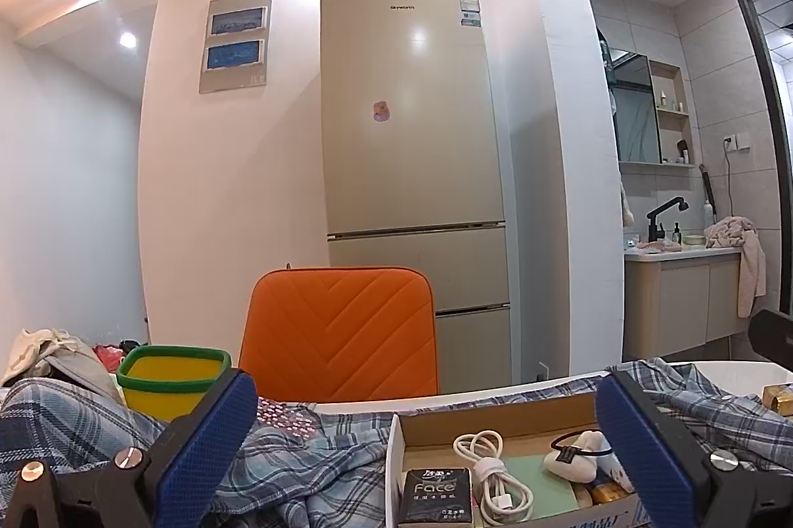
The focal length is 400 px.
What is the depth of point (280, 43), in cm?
152.2
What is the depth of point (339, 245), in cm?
111.2
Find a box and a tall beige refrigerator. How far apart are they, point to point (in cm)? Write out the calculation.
Box: pixel (419, 440), depth ≈ 38.8 cm
Tall beige refrigerator: pixel (412, 176), depth ≈ 113.2 cm
Offset in the image plane ≈ 41.5 cm
Depth offset = 113.2 - 38.8 = 74.4 cm
Straight-line distance = sqrt(offset in the image plane^2 + depth offset^2) = sqrt(41.5^2 + 74.4^2) = 85.2 cm
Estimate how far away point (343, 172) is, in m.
1.104
